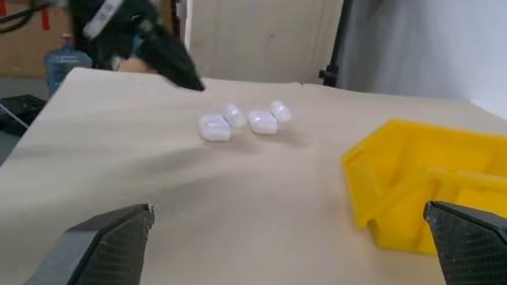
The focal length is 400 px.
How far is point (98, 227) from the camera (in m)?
0.077
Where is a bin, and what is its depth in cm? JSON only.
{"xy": [469, 183], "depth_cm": 29.6}
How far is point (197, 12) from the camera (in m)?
1.021
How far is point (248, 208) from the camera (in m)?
0.361
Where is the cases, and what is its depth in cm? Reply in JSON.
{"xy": [232, 112], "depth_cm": 53.3}
